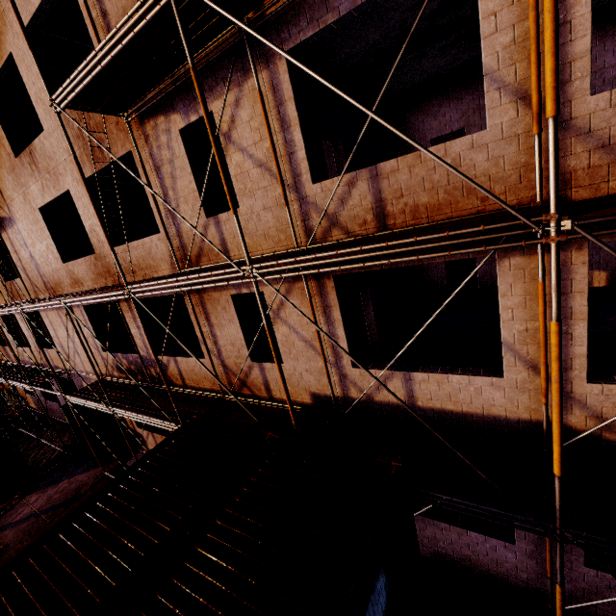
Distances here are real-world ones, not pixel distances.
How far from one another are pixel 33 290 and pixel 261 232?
15.0 metres

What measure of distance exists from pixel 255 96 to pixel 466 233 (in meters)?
4.91

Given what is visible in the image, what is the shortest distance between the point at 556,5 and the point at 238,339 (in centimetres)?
805

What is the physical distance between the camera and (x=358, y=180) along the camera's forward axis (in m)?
5.47

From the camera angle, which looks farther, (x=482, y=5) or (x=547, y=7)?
(x=482, y=5)

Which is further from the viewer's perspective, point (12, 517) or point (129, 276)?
point (12, 517)

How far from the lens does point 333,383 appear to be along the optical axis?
7.44m

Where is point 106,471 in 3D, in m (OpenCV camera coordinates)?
(-9.19, 7.43, 14.03)

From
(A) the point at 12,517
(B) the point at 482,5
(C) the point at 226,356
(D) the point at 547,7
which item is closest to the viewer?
(D) the point at 547,7

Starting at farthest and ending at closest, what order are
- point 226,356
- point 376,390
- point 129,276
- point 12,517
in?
point 12,517
point 129,276
point 226,356
point 376,390

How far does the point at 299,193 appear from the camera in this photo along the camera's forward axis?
614cm

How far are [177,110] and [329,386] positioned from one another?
716cm

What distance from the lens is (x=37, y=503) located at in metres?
13.3

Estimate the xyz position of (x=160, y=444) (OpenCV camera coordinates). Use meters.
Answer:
(-3.11, 2.87, 6.48)

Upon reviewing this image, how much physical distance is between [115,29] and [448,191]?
5.78 metres

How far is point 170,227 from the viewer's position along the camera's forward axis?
8.43 meters

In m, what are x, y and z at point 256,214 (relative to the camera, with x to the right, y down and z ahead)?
(-1.14, -2.08, 6.84)

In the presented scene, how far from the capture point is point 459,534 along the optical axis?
280 inches

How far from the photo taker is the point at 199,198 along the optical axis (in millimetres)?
7527

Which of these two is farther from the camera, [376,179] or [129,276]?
[129,276]

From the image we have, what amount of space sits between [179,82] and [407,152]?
8.76m

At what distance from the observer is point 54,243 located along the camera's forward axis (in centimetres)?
1230

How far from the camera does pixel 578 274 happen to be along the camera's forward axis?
4391 millimetres
